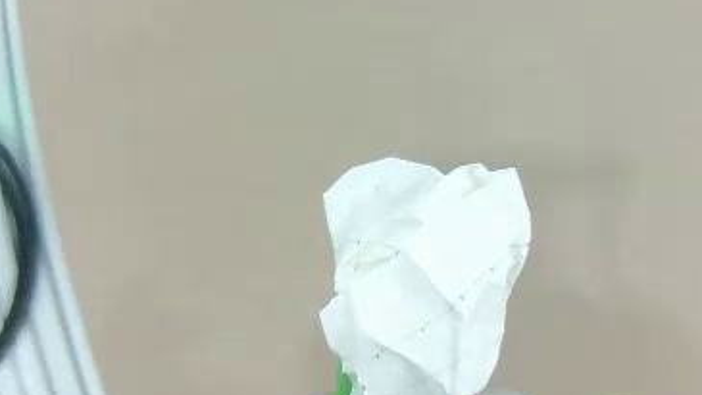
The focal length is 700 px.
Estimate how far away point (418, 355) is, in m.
0.106
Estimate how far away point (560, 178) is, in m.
0.270
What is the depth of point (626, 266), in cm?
26.2
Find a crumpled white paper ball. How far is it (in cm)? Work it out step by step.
Location: (424, 289)
Endpoints: (320, 313), (504, 319)
Size in the image = √((504 - 320)² + (319 - 313)²) = 184 px
Physical size ≈ 3.0 cm
Depth = focal length · physical size / size in the image = 700 · 3.0 / 184 = 11.4 cm
